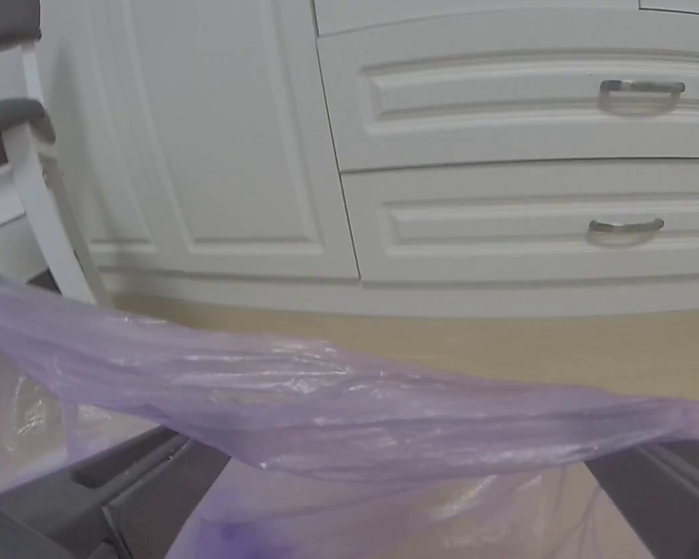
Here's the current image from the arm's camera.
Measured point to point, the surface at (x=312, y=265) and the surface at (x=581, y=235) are 42 centimeters apart.
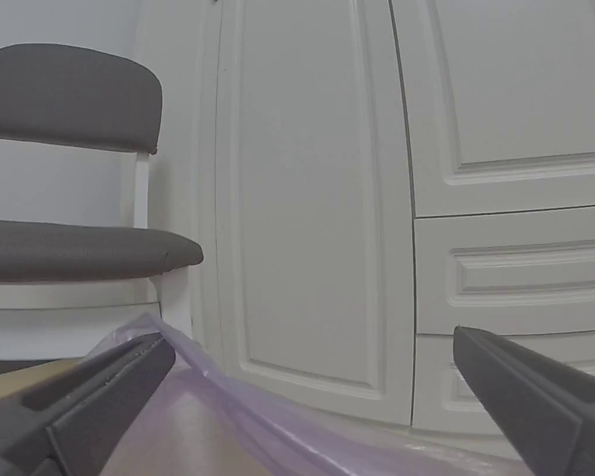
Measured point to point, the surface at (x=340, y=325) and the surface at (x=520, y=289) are 29 centimeters apart.
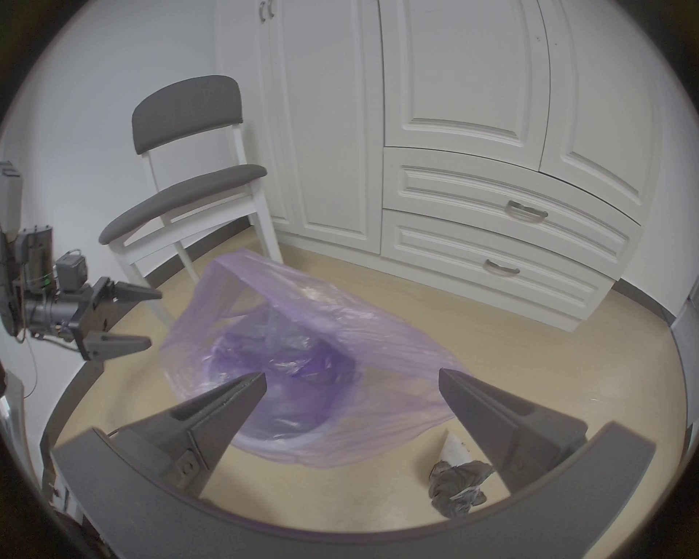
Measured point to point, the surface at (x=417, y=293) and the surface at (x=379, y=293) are 13 centimeters apart.
